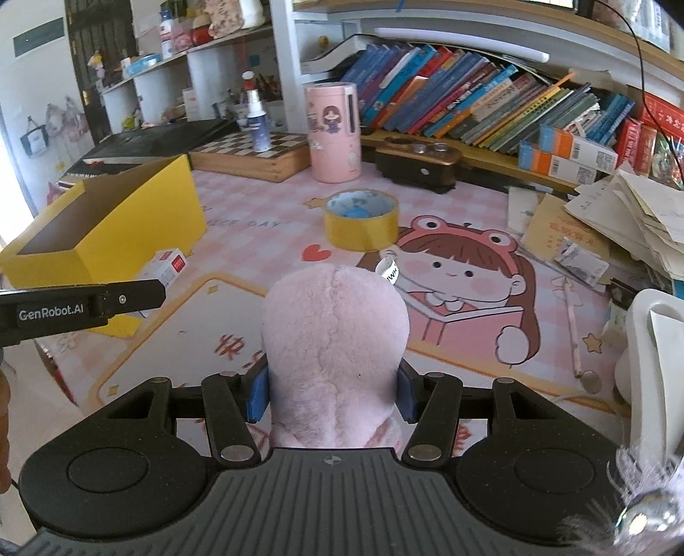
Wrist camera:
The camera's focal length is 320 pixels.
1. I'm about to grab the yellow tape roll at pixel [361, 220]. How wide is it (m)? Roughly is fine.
0.09 m
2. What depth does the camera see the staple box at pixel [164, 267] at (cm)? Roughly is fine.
20 cm
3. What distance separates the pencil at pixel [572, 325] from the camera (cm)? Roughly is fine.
25 cm
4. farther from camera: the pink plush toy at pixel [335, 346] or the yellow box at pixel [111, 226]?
The yellow box
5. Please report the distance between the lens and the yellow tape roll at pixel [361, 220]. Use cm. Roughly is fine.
34 cm
